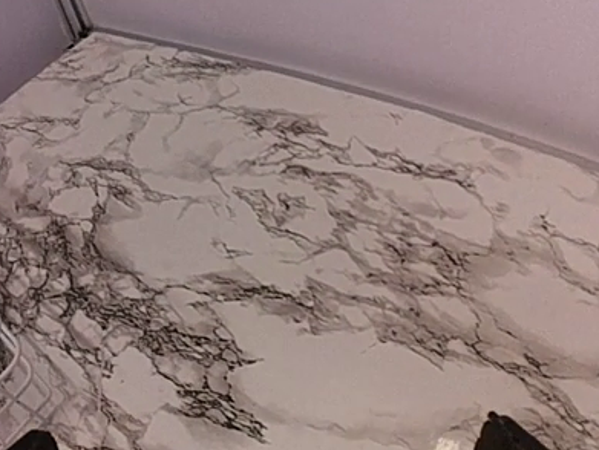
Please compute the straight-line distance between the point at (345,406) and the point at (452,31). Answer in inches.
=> 12.4
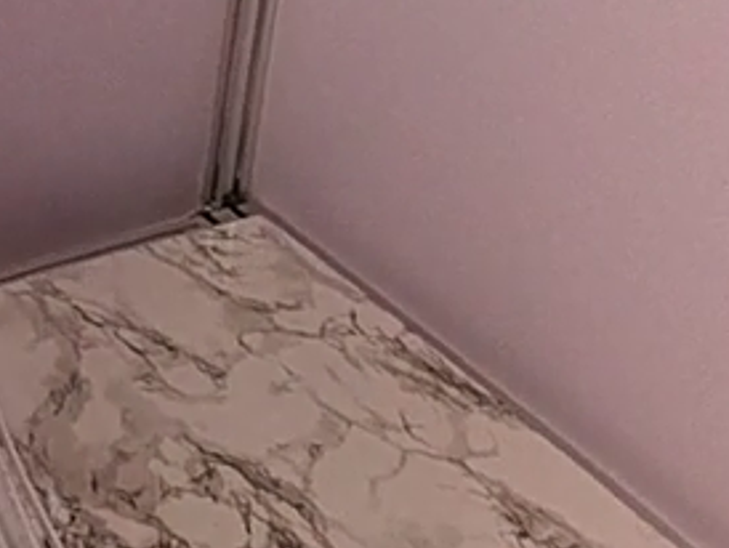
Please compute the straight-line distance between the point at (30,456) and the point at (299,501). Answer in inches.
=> 6.3
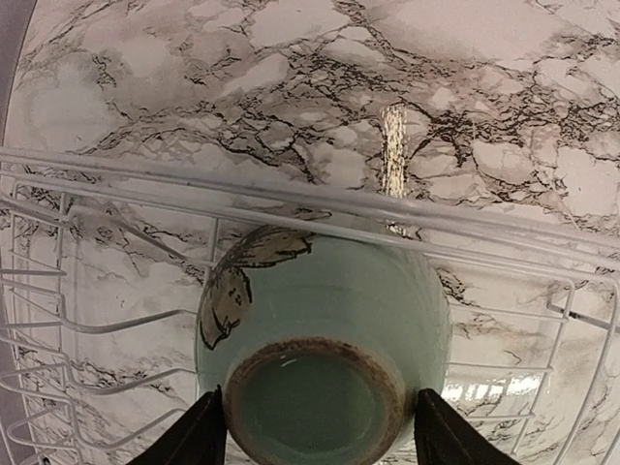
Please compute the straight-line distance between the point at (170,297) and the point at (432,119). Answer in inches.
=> 7.0
